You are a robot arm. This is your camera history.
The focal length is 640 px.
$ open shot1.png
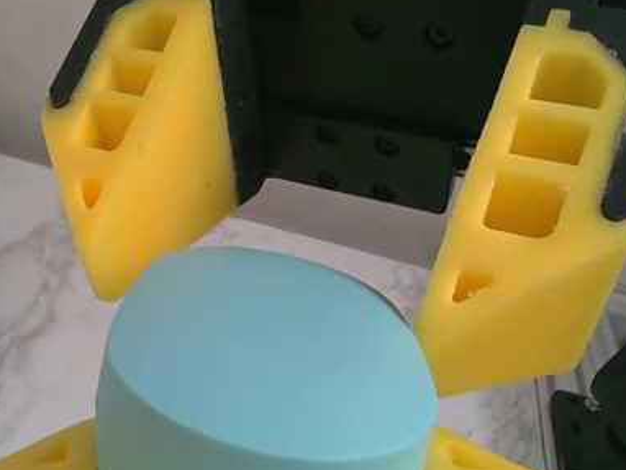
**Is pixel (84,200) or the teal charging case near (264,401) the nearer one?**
the teal charging case near (264,401)

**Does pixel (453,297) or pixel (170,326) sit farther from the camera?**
pixel (453,297)

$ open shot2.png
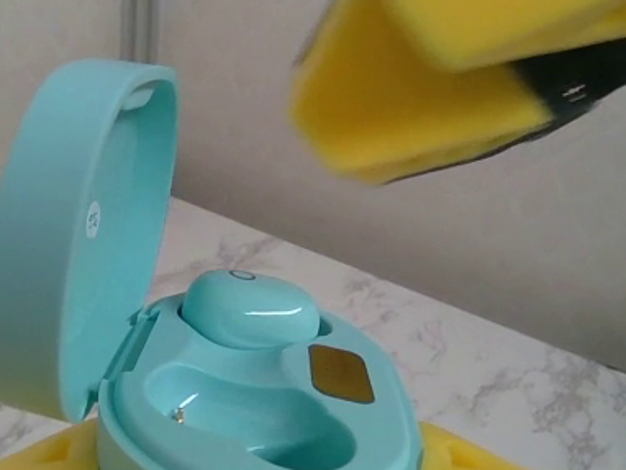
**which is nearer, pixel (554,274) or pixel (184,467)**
pixel (184,467)

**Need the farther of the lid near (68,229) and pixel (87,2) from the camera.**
pixel (87,2)

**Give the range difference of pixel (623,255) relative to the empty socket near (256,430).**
625 millimeters

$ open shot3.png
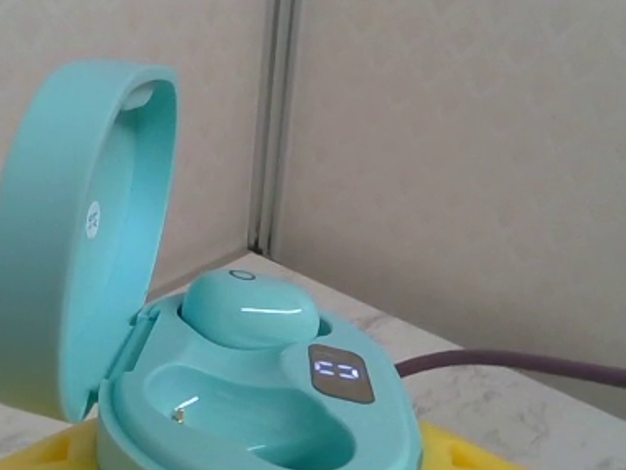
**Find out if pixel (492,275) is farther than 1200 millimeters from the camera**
no

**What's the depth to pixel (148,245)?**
105 millimeters

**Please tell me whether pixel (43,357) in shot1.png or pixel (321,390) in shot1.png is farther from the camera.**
pixel (43,357) in shot1.png

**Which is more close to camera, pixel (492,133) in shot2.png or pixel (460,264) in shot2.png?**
pixel (492,133) in shot2.png

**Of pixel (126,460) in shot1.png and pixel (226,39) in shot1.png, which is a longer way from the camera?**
pixel (226,39) in shot1.png

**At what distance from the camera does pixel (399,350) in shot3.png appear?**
771 millimeters

